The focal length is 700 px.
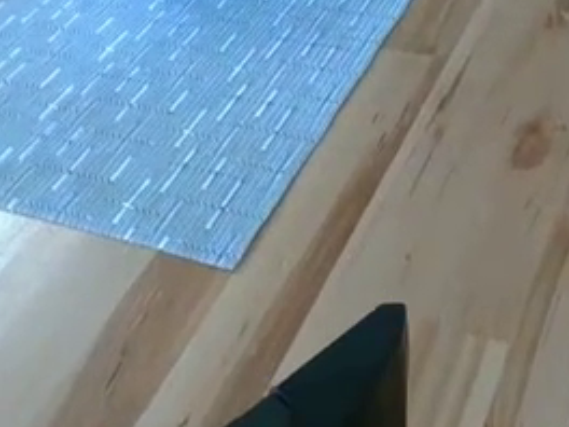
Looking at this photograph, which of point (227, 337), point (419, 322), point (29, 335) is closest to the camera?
point (419, 322)

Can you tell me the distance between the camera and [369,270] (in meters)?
0.313

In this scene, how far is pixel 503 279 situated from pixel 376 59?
0.175 meters

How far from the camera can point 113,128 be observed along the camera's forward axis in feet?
1.408

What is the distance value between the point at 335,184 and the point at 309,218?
0.024 meters

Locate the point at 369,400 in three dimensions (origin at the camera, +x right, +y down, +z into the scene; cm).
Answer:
(0.9, 2.0, 7.3)

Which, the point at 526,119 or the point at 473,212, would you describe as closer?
the point at 473,212

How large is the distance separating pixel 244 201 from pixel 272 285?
5.7 centimetres

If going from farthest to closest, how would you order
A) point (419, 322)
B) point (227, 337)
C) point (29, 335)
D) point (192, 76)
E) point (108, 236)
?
1. point (192, 76)
2. point (108, 236)
3. point (29, 335)
4. point (227, 337)
5. point (419, 322)

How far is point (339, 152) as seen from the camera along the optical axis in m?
0.368

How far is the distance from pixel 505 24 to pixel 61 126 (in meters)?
0.266

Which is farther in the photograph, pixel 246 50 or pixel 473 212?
pixel 246 50

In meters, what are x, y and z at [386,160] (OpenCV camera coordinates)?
(0.052, -0.027, 0.355)

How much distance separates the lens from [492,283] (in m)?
0.290

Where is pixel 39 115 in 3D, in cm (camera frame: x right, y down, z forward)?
(-14.0, -5.8, 45.6)

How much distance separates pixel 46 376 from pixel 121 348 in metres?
0.033

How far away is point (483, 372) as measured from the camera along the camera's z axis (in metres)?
0.265

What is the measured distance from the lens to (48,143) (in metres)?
0.435

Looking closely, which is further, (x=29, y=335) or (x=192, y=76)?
(x=192, y=76)

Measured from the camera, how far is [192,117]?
1.373 feet

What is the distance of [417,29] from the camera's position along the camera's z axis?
1.378 ft

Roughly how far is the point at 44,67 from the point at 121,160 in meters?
0.121

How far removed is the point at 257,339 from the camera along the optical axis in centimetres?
30.7
